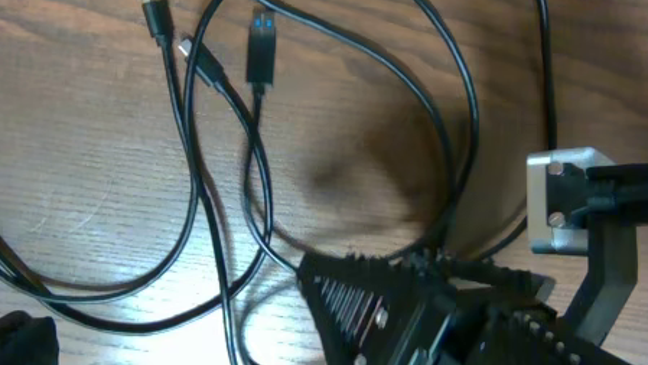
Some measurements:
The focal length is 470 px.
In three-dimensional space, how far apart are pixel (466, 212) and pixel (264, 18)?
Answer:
My estimate is 6.7 in.
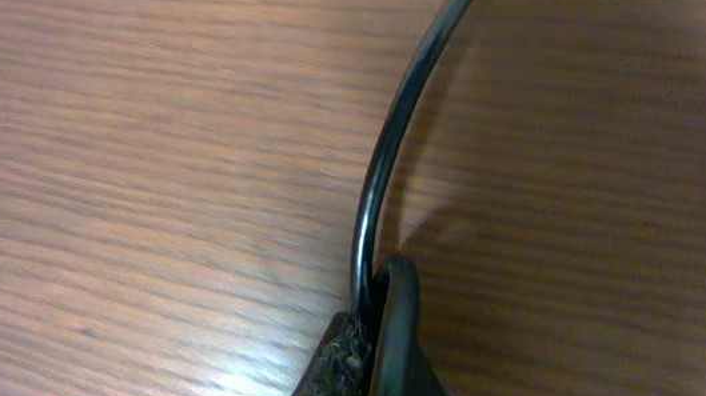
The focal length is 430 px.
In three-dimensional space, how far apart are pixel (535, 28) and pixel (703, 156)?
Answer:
My estimate is 1.9 in.
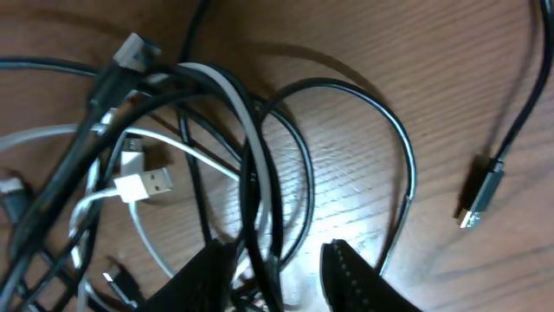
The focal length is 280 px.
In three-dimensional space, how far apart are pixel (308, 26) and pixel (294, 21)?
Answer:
My estimate is 0.3 in.
